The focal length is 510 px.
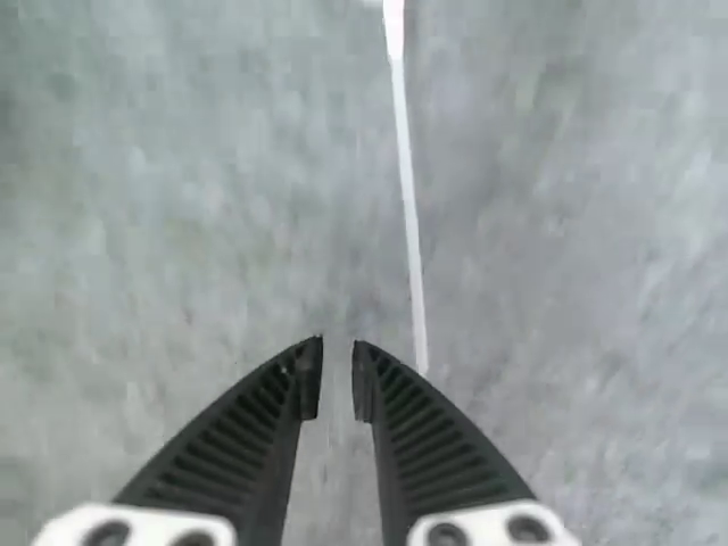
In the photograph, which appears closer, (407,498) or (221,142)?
(407,498)

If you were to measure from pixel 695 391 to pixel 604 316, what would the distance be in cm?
4.9

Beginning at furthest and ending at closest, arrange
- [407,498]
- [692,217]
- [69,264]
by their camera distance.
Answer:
[692,217], [69,264], [407,498]

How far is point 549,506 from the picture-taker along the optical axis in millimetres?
177

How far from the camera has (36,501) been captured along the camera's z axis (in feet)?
0.46

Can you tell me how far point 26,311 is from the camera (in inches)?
5.26

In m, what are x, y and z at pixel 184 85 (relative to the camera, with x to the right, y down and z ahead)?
(-0.050, -0.049, 0.135)

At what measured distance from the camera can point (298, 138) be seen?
0.14 m

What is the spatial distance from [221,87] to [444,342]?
98mm

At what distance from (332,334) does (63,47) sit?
102 millimetres

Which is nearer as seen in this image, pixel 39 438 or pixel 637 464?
pixel 39 438

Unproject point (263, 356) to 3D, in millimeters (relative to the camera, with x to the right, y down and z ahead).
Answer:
(-32, 24, 149)

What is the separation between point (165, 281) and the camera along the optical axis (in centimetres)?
14.0

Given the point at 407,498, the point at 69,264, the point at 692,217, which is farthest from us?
the point at 692,217

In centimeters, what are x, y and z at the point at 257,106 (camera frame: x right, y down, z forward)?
(-3.2, -4.6, 14.0)

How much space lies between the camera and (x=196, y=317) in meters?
0.14

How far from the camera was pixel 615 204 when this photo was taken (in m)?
0.17

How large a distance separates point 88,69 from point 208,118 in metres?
0.03

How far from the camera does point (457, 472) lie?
90 mm

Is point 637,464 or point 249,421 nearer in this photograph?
point 249,421

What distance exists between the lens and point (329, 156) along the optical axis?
14.6 centimetres

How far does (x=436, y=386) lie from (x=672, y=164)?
0.11 metres

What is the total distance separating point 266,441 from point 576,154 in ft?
0.42
